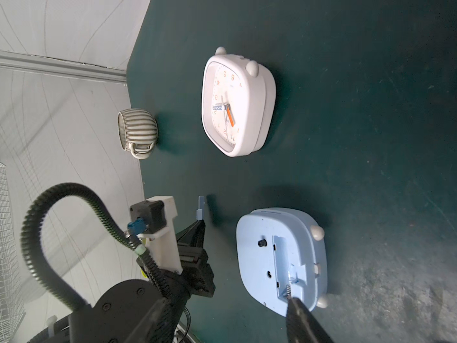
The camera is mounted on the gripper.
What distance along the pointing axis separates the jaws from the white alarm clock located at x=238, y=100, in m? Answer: Approx. 0.165 m.
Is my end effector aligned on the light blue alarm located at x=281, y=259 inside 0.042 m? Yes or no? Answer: No.
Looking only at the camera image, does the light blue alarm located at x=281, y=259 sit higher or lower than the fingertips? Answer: Higher.
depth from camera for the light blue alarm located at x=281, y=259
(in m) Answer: Approx. 0.202 m.
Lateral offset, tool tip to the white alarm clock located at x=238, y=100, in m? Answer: Right: 0.014 m.
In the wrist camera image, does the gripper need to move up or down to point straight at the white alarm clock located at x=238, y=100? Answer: Up.
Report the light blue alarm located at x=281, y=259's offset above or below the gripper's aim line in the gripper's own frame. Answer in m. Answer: Down: 0.057 m.
